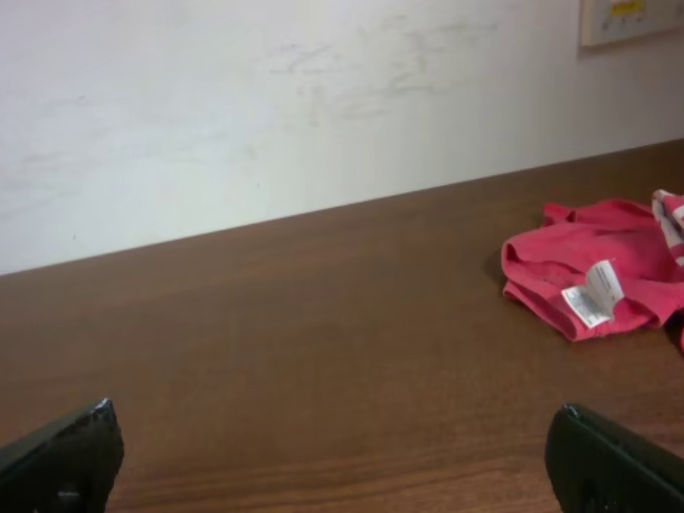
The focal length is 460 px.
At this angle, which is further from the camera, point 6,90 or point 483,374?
point 6,90

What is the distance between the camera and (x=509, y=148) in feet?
1.995

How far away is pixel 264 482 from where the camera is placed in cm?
28.2

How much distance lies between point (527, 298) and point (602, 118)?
0.358 meters

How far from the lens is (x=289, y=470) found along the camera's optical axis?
28.5 centimetres

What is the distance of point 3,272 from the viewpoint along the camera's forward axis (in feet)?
2.111

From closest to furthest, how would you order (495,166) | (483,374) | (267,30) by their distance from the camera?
(483,374)
(267,30)
(495,166)

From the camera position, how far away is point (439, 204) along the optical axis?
576 millimetres

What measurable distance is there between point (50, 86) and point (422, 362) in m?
0.527

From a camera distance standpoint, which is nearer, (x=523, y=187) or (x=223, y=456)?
(x=223, y=456)

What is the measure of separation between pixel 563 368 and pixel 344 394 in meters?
0.152

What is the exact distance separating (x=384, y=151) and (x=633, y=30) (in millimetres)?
321

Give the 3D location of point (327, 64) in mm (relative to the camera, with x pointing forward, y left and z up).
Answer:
(544, 18, 227)

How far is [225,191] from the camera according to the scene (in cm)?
61.0

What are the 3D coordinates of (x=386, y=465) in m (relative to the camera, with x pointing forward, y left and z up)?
(0.277, -0.027, -0.125)

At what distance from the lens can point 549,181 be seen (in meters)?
0.574

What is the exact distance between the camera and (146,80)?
1.767ft

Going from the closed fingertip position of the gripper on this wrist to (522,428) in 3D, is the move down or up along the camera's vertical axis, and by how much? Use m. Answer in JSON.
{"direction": "down", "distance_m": 0.070}

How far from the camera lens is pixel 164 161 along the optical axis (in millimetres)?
586

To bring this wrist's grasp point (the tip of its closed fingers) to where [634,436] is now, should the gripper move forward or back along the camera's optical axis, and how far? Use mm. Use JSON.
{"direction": "back", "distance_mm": 19}

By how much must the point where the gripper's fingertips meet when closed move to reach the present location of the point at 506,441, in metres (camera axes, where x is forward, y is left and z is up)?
(0.182, -0.100, -0.075)

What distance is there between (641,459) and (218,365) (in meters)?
0.356

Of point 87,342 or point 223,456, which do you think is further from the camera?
point 87,342

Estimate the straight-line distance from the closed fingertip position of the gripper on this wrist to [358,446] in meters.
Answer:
0.215

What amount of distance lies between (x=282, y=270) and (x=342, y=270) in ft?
0.227

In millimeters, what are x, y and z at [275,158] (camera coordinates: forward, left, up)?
(595, 86, 126)

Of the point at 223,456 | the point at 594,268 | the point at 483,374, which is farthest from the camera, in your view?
the point at 594,268
